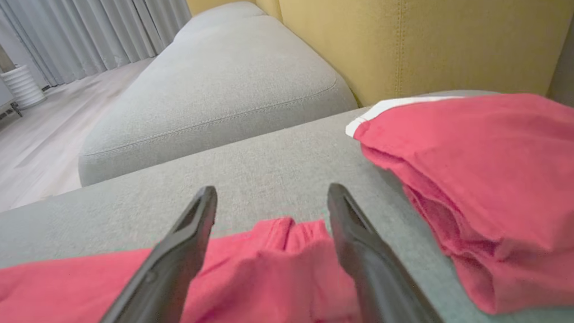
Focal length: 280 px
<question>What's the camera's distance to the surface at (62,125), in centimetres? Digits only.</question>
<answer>179.4</answer>
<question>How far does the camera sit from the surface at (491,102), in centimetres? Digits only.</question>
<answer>19.8</answer>
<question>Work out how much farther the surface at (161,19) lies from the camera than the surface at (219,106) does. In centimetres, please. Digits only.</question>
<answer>257.9</answer>
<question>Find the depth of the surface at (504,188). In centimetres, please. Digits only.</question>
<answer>13.6</answer>
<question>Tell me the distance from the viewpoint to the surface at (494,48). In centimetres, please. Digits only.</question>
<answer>41.9</answer>
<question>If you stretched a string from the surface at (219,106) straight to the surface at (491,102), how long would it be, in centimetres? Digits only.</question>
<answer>39.8</answer>
